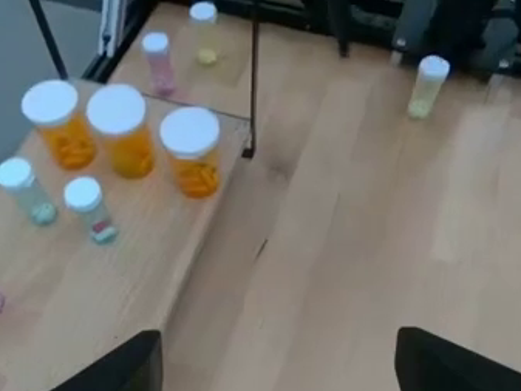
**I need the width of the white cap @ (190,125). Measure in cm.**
4.5

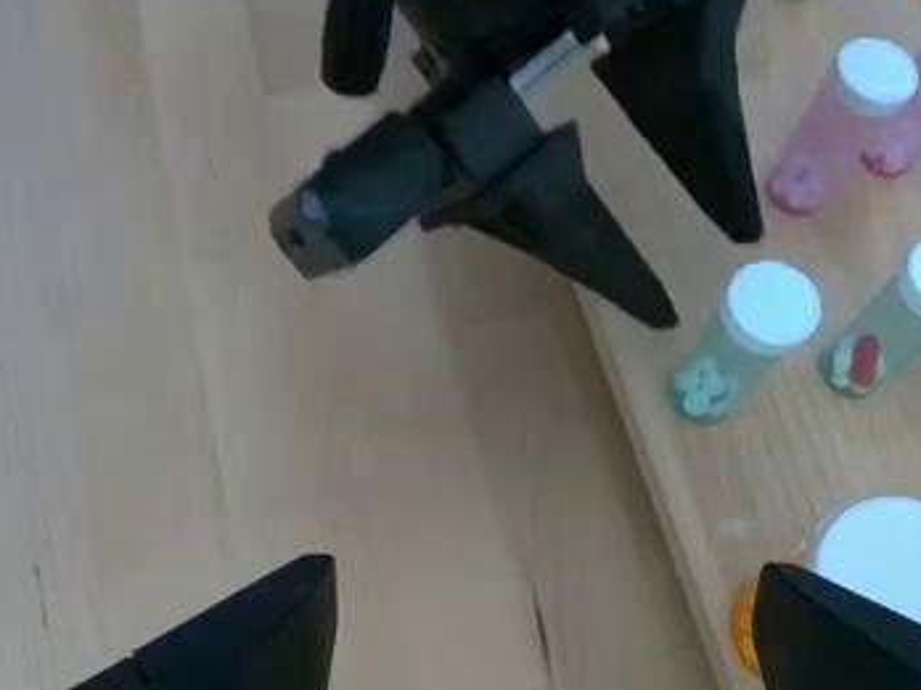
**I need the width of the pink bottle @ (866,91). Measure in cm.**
2.2

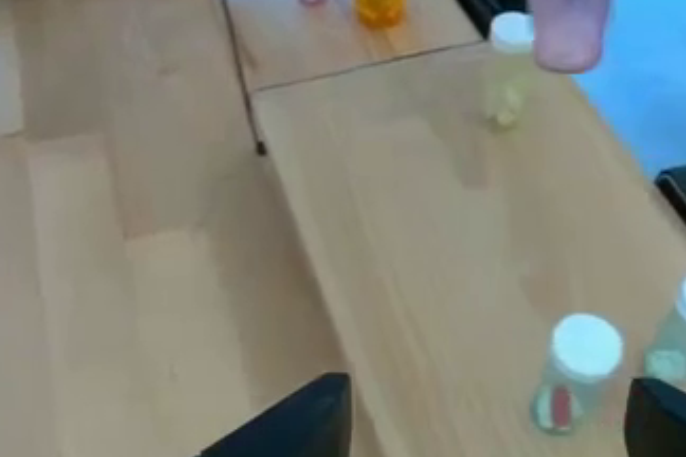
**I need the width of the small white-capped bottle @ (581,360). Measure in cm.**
2.2

